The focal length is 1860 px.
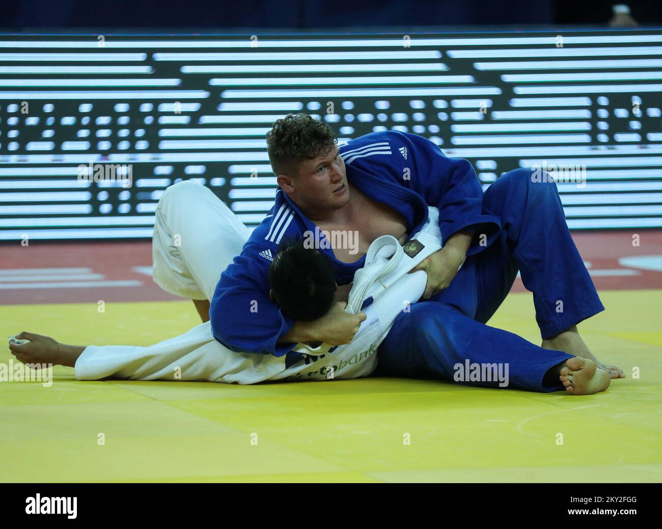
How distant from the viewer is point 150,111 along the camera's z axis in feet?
60.0

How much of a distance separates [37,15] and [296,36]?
2.67m

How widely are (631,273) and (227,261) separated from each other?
23.5ft

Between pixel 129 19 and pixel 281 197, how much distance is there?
12754 mm

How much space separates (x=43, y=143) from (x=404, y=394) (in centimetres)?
1256

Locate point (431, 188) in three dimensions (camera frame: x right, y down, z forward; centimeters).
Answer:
(37, -28, 691)

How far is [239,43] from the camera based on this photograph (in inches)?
731

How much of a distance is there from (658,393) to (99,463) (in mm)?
2290

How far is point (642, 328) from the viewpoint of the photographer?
30.3ft

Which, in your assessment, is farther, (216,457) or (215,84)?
(215,84)

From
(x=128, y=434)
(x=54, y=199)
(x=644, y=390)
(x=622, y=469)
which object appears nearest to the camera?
(x=622, y=469)

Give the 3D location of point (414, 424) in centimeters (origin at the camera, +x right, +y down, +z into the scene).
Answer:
(23, 43, 504)

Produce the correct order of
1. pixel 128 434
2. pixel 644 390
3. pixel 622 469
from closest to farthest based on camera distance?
pixel 622 469 < pixel 128 434 < pixel 644 390

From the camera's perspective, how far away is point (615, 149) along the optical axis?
19406mm

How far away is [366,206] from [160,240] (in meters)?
1.24

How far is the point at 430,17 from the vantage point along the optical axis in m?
19.9

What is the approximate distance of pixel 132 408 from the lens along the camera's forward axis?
5.57 meters

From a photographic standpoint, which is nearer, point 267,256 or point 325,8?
point 267,256

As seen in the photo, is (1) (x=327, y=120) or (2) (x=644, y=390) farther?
(1) (x=327, y=120)

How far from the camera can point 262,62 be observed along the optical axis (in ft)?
61.0

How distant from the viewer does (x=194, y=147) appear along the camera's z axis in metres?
18.4

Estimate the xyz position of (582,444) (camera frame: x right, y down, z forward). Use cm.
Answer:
(62, 44, 456)

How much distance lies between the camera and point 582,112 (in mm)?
19281
